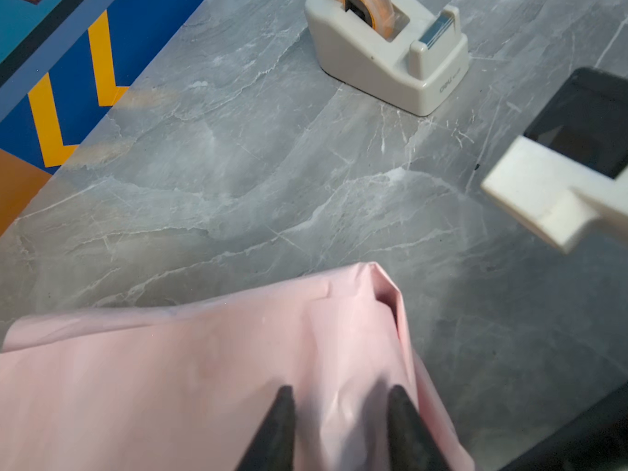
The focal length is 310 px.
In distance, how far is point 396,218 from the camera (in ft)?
0.626

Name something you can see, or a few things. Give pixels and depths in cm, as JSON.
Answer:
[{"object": "beige tape dispenser", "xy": [390, 51], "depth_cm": 19.9}, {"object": "paper", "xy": [151, 387], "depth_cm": 12.3}]

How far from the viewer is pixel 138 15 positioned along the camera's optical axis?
35.6cm

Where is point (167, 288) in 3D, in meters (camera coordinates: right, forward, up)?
(-0.106, 0.240, -0.036)

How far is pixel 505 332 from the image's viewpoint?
148 millimetres

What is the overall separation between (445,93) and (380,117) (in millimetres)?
47

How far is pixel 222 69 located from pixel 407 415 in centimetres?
33.0

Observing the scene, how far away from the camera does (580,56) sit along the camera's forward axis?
18.1cm

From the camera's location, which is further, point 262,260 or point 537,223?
point 262,260

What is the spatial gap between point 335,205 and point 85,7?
32.8 centimetres

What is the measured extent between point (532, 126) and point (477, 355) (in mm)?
107

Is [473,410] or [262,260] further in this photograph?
[262,260]

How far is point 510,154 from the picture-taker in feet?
0.298

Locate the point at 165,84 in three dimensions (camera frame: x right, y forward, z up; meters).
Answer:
(-0.156, 0.343, 0.151)

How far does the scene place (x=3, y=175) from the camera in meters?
0.341

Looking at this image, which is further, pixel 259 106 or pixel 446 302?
pixel 259 106

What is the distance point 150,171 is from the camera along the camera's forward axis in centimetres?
29.7

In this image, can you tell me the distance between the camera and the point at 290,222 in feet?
0.723
